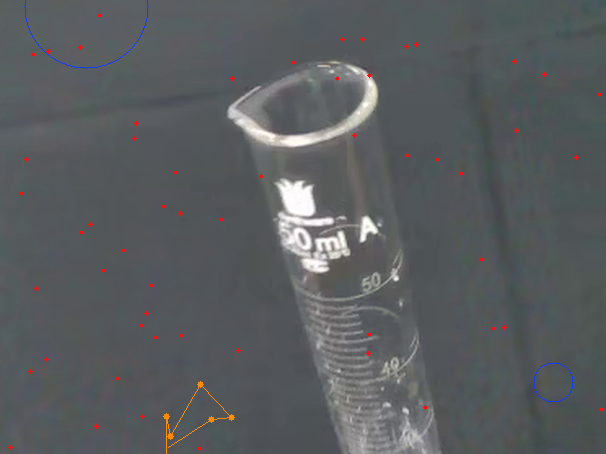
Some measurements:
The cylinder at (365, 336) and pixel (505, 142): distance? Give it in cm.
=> 28.6 centimeters
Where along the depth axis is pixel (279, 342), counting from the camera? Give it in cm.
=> 42.6 centimeters
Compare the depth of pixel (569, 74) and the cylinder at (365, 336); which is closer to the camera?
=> the cylinder at (365, 336)
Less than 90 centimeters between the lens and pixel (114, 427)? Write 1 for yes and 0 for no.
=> 1
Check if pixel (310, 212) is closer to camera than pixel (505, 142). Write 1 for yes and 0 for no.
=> 1
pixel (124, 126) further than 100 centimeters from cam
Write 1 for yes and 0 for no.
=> 0
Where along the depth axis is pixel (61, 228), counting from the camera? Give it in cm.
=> 51.7 centimeters
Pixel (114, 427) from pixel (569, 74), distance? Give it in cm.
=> 29.4 centimeters
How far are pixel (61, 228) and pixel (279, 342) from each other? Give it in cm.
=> 15.6 centimeters
